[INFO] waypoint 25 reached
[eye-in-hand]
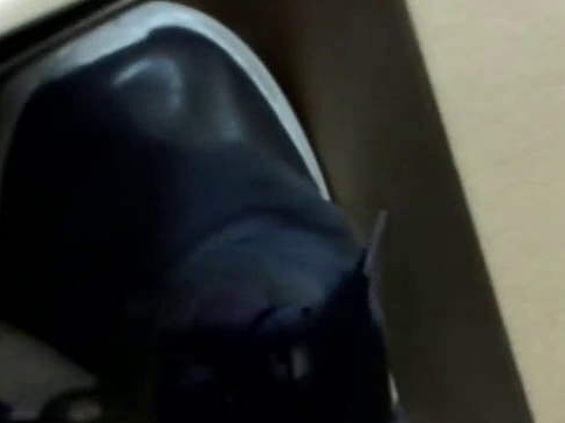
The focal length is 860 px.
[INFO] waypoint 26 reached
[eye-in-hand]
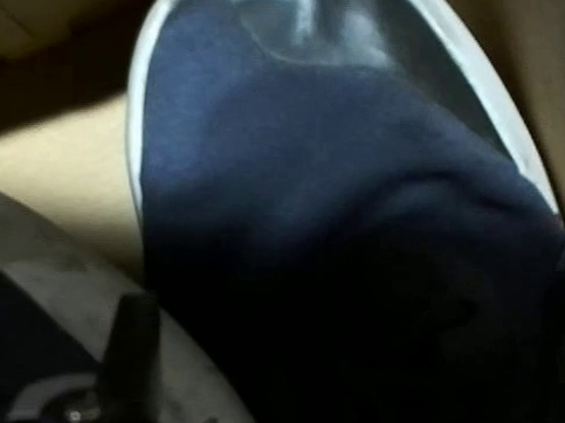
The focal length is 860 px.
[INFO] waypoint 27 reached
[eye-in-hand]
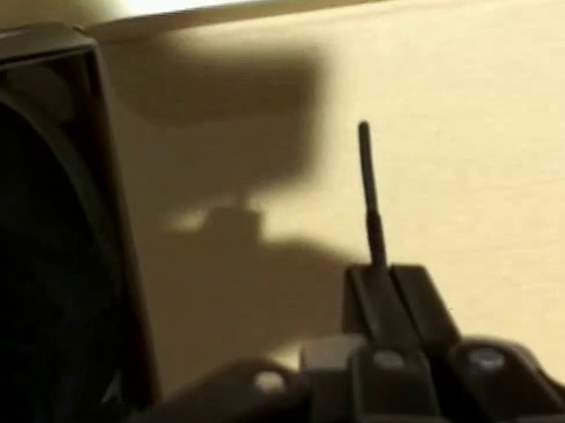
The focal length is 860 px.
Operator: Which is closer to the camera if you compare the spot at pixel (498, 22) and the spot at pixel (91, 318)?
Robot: spot at pixel (498, 22)
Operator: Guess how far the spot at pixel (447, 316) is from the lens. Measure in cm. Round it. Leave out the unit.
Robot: 15
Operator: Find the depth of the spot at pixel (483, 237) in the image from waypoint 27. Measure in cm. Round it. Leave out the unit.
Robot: 31
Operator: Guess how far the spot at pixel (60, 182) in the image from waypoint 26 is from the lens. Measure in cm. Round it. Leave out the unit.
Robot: 26
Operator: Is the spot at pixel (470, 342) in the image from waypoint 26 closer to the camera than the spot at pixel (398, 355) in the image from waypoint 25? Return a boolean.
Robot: true
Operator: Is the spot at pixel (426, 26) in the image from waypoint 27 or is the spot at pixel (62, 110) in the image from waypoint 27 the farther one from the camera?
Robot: spot at pixel (62, 110) in the image from waypoint 27
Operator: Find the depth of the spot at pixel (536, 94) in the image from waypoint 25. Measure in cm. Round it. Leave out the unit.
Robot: 22
